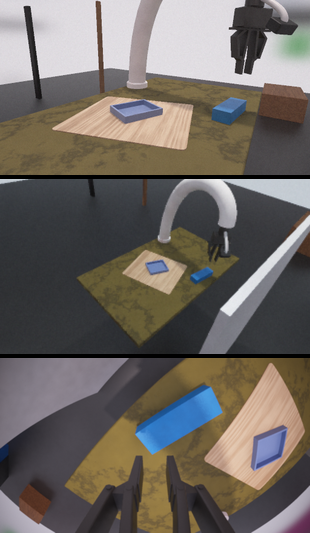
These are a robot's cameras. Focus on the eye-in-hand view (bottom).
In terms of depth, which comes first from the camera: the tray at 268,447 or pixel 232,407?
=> Pixel 232,407, I think.
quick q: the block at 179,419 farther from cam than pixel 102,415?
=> No.
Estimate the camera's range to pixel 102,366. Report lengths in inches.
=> Close to 21.5 inches.
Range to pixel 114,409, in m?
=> It's roughly 0.997 metres from the lens.
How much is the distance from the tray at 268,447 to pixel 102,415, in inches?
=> ~42.1 inches
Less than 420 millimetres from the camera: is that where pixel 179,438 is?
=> Yes.
